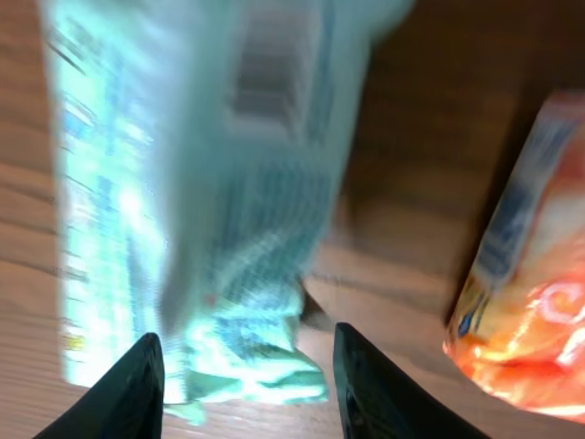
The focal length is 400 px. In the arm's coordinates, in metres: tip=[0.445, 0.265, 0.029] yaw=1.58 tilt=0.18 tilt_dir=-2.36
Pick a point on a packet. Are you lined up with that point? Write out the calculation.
Packet: at (540, 329)
Going straight down, the gripper lands at: (249, 303)
Offset right in the image ~ 0.070 m
Offset up in the image ~ 0.009 m, after correcting for the viewing angle (in raw pixels, the point is below the landing spot)
Image right, in the arm's axes = (cos(yaw), sin(yaw)) = (cos(1.58), sin(1.58)) = (-0.009, 1.000)
Image up, in the arm's axes = (-sin(yaw), cos(yaw)) = (-1.000, -0.009)
Move = offset right * image right + offset up * image up = 0.070 * (-0.009, 1.000) + 0.009 * (-1.000, -0.009) = (-0.010, 0.070) m
Goal = tip + move = (0.445, 0.265) + (-0.010, 0.070) = (0.435, 0.335) m
Length of the move = sqrt((-0.010)**2 + 0.070**2) = 0.071 m
Lined up (within 0.02 m)? 0.071 >= 0.02, so no
